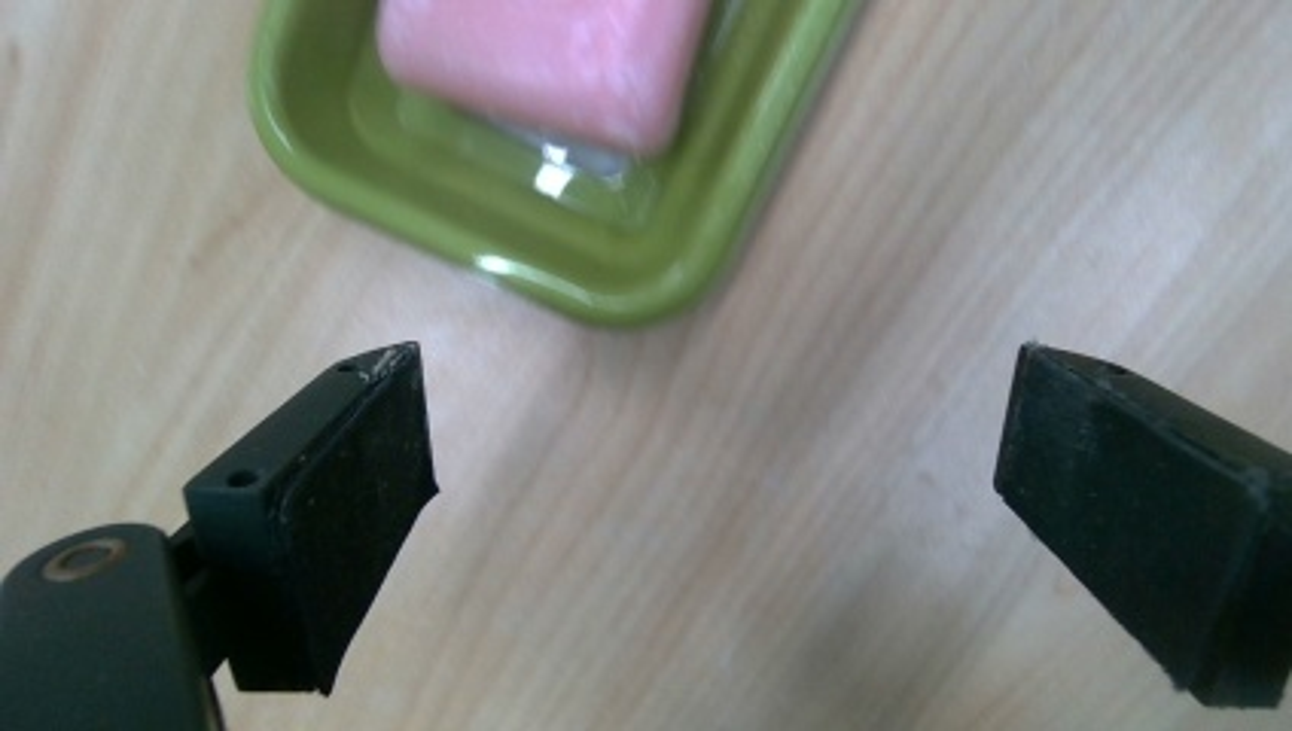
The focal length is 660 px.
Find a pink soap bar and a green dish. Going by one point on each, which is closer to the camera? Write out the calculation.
Pink soap bar: pixel (571, 68), depth ≈ 10.5 cm
Green dish: pixel (610, 248), depth ≈ 13.5 cm
Compare the depths: 10.5 < 13.5
Answer: pink soap bar
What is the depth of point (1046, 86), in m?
0.14
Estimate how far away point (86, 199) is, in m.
0.16
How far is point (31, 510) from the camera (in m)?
0.18
